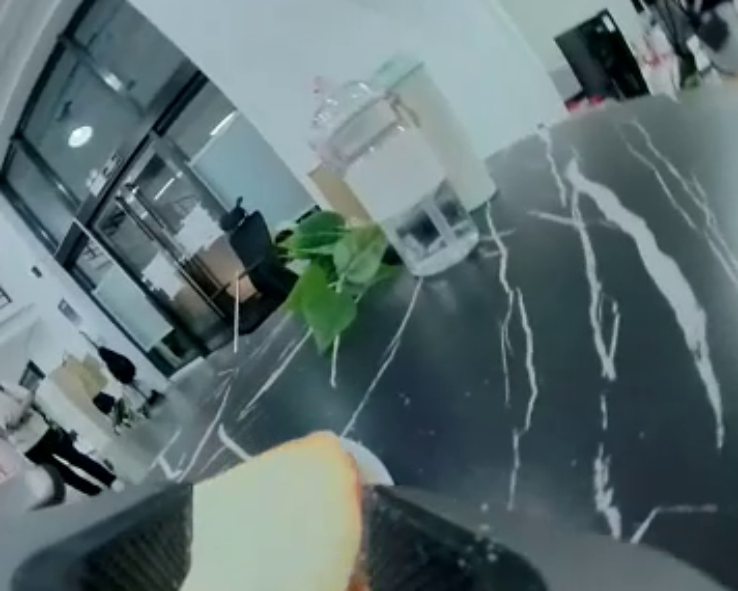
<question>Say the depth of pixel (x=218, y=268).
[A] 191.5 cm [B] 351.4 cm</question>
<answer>B</answer>
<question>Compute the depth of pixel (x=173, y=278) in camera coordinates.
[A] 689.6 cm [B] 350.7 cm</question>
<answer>B</answer>
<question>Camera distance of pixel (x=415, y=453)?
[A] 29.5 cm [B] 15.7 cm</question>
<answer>B</answer>
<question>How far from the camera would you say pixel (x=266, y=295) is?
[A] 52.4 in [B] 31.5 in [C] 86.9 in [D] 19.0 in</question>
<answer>C</answer>
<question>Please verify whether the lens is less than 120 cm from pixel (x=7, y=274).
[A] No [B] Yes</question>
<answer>A</answer>
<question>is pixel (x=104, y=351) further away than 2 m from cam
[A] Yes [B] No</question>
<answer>A</answer>
